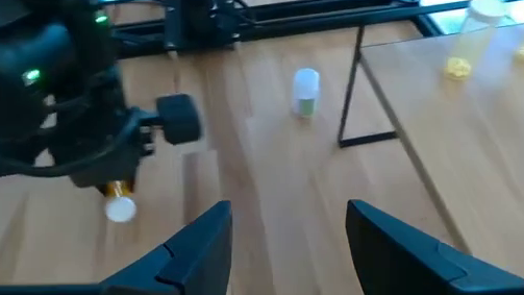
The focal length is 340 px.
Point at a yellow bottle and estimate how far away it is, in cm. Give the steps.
Pixel: (121, 205)
Edge pixels: (106, 202), (133, 202)
Span in the image = 133 - 106 = 27 px
Physical span: about 2.9 cm
Depth = focal length * physical span / span in the image = 340 * 2.9 / 27 = 36.5 cm
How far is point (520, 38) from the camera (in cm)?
31.7
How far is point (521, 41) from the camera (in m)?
0.31
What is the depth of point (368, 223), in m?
0.09
